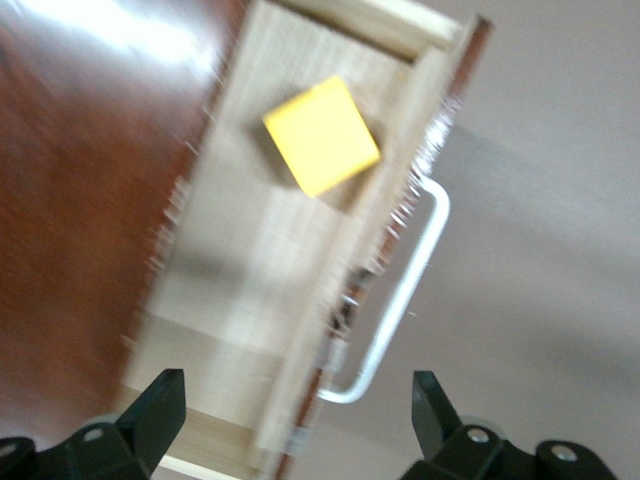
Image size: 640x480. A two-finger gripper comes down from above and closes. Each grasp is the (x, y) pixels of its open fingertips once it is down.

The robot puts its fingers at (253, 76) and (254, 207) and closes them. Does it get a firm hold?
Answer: No

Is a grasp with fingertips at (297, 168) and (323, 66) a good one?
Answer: No

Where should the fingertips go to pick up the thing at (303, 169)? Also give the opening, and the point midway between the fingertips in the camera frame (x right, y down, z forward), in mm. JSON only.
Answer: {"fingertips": [[275, 167], [373, 112]], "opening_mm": 73, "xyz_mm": [0, -68, 253]}

